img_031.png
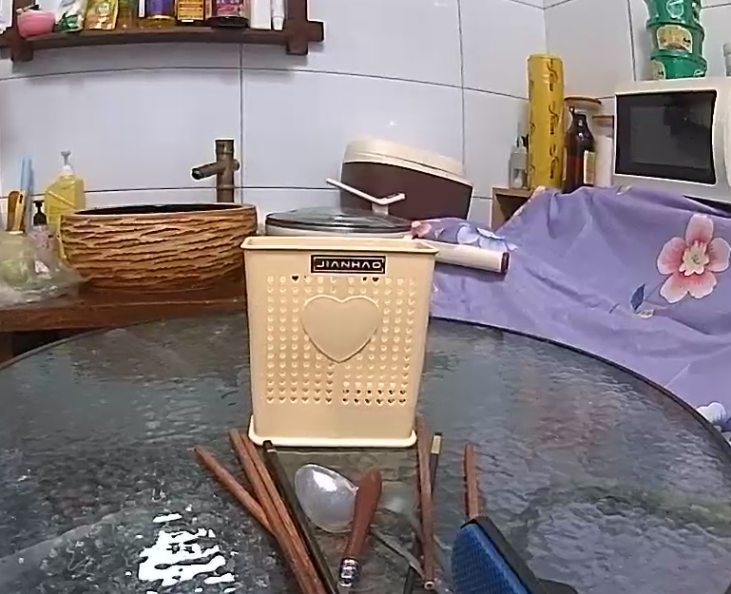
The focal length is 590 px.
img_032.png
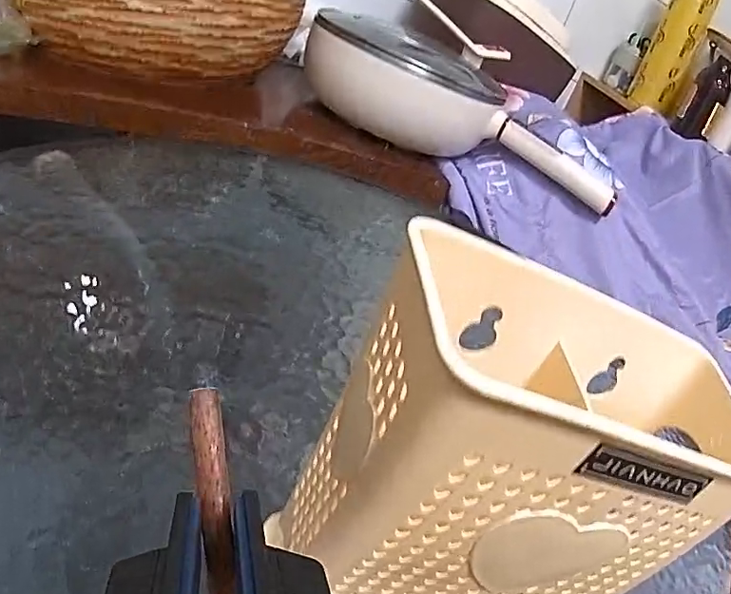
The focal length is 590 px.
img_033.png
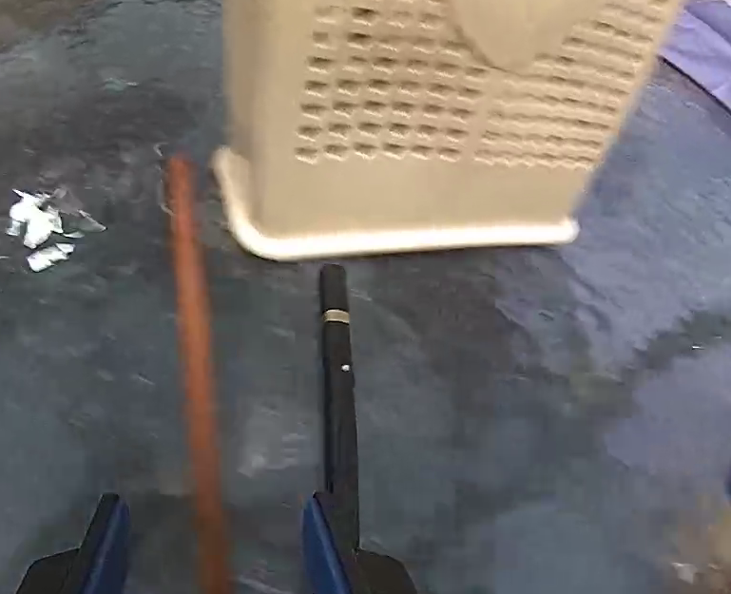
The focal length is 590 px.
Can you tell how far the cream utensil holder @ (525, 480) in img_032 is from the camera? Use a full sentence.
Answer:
The distance between the lens and the cream utensil holder @ (525, 480) in img_032 is 14.0 cm.
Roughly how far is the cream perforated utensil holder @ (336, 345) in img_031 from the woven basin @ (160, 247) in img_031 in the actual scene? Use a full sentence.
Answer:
Going straight from the cream perforated utensil holder @ (336, 345) in img_031 to the woven basin @ (160, 247) in img_031 covers 61.1 cm.
